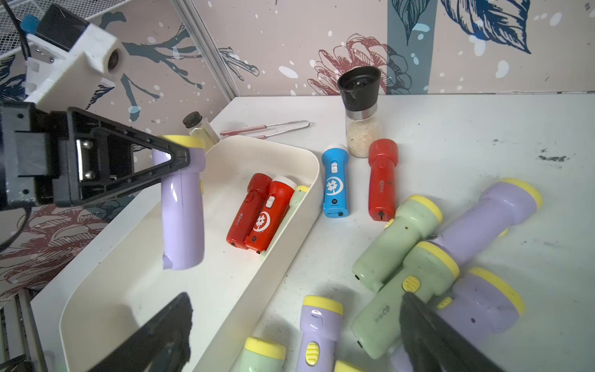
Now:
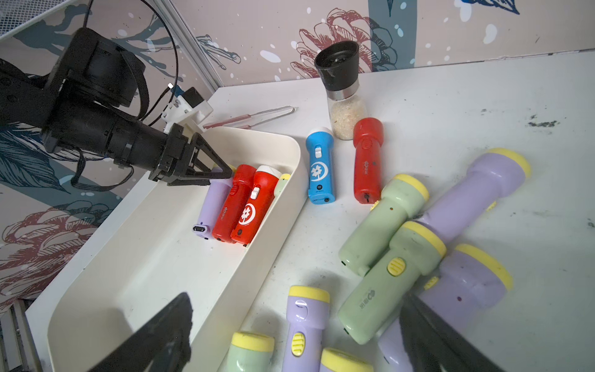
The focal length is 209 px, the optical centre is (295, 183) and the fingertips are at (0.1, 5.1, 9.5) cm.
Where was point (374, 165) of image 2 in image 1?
[389, 184]
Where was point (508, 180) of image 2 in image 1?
[520, 209]
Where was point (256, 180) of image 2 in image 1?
[271, 189]
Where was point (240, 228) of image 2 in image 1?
[255, 235]
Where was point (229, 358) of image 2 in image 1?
[242, 362]
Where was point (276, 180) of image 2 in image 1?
[291, 191]
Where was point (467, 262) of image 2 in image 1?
[481, 285]
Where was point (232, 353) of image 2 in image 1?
[246, 357]
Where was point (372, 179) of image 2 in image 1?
[387, 197]
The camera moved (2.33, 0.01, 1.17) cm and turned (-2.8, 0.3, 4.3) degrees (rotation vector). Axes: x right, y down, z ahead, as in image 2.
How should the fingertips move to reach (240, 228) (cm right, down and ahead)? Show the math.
Same point in image 1: (255, 235)
Lens distortion: small
Without the rotation = (255, 235) rotated by (2.8, -0.3, -4.3) degrees = (258, 227)
Disparity in x = 258 - 240 = 18 px
Pixels from centre = 258 - 295 = -37 px
Depth = (focal length * move right - pixels from centre * move ahead) / disparity = (209 * 2.33 - (-37) * 1.17) / 18 = (486.97 - (-43.29)) / 18 = 530.26 / 18 = 29.5 cm
Right of the camera ~ -7.7 cm
Down from the camera ~ 5.8 cm
Offset = (right, down, depth) - fingertips = (-7.7, 5.8, 29.5) - (0.1, 5.1, 9.5) = (-7.8, 0.7, 20.0) cm
Is that point where the fingertips would close? no
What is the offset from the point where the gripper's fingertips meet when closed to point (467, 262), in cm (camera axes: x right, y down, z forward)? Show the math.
Same point in image 1: (481, 285)
Lens distortion: small
Without the rotation = (481, 285) rotated by (2.8, -0.3, -4.3) degrees = (482, 259)
Disparity in x = 482 - 467 = 15 px
Pixels from centre = 482 - 295 = 187 px
Depth = (focal length * move right - pixels from centre * move ahead) / disparity = (209 * 2.33 - 187 * 1.17) / 15 = (486.97 - 218.79) / 15 = 268.18 / 15 = 17.9 cm
Right of the camera ~ 14.7 cm
Down from the camera ~ 6.3 cm
Offset = (right, down, depth) - fingertips = (14.7, 6.3, 17.9) - (0.1, 5.1, 9.5) = (14.6, 1.2, 8.4) cm
Is that point where the fingertips would close? no
